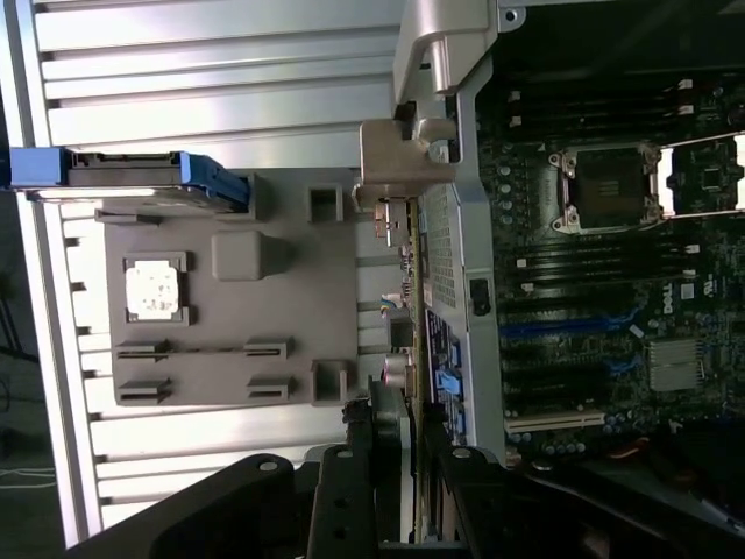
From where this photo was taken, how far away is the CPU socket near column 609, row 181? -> 38.8 cm.
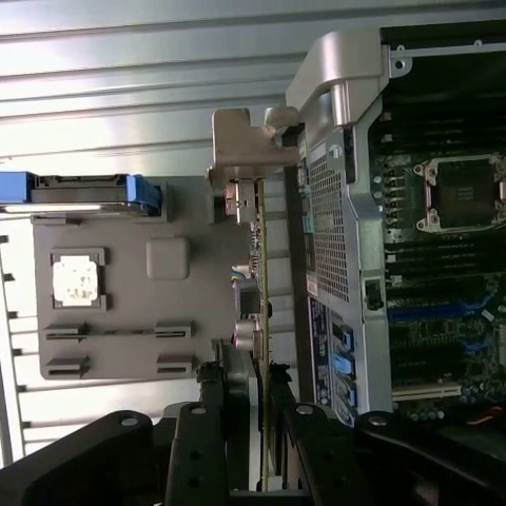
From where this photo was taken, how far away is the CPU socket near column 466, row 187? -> 41.2 cm.
